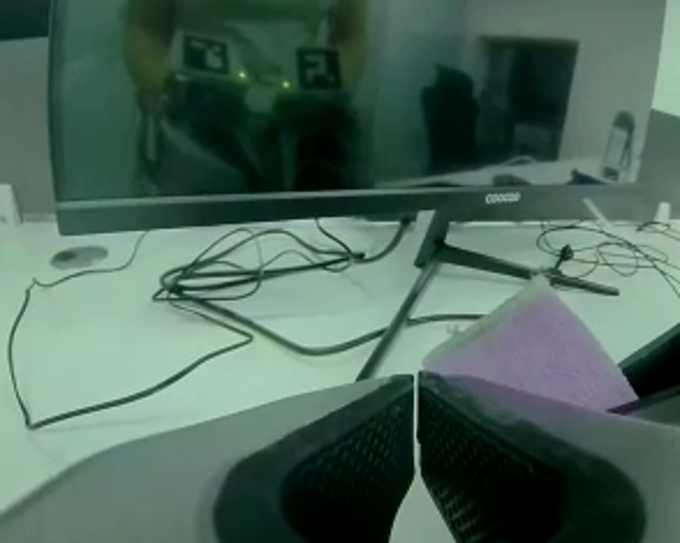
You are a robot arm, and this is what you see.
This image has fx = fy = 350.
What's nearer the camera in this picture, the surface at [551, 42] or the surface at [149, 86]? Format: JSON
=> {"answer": "surface at [149, 86]"}
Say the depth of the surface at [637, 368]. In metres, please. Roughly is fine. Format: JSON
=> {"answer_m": 0.11}
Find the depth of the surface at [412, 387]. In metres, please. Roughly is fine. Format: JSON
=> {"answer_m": 0.11}
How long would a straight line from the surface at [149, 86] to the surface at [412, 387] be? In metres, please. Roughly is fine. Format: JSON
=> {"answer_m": 0.17}
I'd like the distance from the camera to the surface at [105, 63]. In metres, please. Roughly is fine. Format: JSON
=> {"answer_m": 0.14}
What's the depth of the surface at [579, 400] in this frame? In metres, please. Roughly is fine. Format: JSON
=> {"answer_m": 0.10}
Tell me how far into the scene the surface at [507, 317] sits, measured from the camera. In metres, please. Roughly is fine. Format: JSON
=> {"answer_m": 0.12}
